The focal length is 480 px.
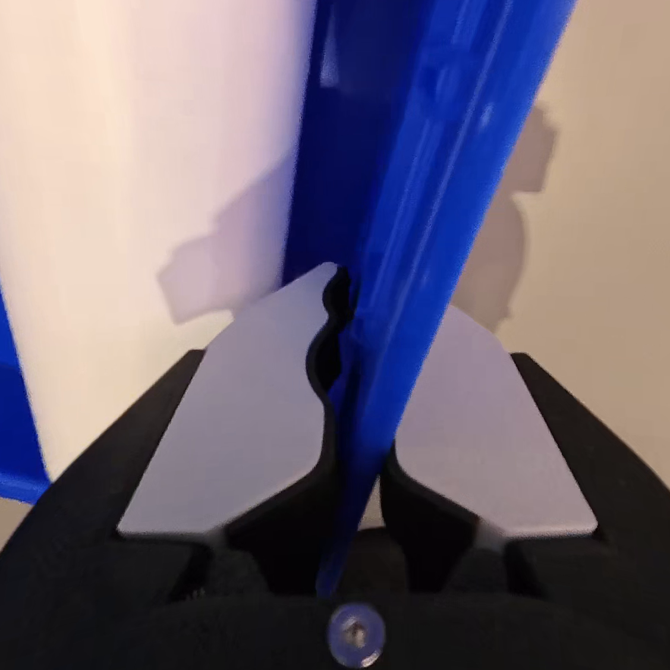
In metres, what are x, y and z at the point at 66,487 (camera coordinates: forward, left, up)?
(0.074, 0.039, -0.022)

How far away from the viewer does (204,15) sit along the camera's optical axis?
3.29 inches

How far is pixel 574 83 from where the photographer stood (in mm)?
126

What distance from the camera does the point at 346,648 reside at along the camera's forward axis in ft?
0.179

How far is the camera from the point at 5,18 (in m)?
0.082

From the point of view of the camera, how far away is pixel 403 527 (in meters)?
0.076

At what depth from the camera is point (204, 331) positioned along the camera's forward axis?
12.7 cm

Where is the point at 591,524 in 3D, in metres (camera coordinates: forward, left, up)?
(0.065, -0.035, -0.025)

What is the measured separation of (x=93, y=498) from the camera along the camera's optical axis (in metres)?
0.072

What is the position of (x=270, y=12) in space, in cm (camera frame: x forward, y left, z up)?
(9.0, 1.2, 6.4)

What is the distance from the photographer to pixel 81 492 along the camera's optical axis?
0.241 ft

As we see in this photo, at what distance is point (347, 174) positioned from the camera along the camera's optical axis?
14.7cm
